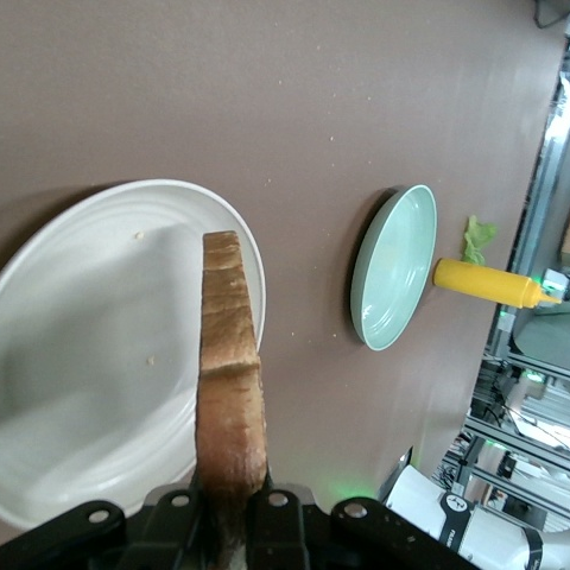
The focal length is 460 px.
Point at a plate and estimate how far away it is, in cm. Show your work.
Position in the image: (58, 392)
Edges: (13, 526), (193, 185)
Apparent size = √((193 - 13)² + (526 - 185)²) = 386 px
Real size ≈ 19.4 cm
Distance = focal length · real size / apparent size = 460 · 19.4 / 386 = 23.1 cm
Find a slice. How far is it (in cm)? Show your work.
Position in the image: (230, 380)
Edges: (197, 400), (263, 400)
Apparent size = 263 - 197 = 66 px
Real size ≈ 1.7 cm
Distance = focal length · real size / apparent size = 460 · 1.7 / 66 = 11.8 cm
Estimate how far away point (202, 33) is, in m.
0.259
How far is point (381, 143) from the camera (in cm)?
47.2
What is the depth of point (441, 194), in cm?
66.9
